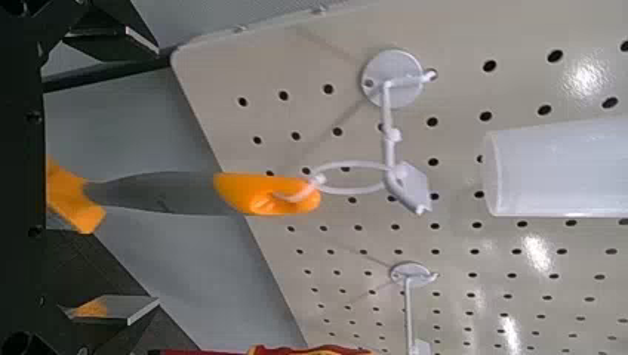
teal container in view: No
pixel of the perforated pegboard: (341, 89)
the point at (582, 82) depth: 161 mm
